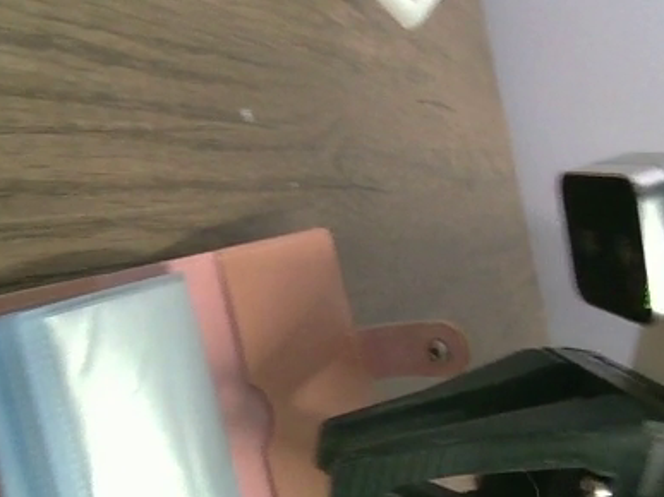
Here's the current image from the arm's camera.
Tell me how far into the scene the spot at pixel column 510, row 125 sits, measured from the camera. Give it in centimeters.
approximately 68.6 centimeters

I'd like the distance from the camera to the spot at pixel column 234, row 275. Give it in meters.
approximately 0.205 meters

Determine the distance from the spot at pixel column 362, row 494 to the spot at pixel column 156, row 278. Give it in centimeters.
approximately 7.5 centimeters

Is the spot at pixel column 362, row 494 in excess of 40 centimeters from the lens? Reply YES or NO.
NO

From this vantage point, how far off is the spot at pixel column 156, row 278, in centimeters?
approximately 16.7 centimeters

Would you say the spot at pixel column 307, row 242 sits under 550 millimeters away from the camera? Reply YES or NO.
YES

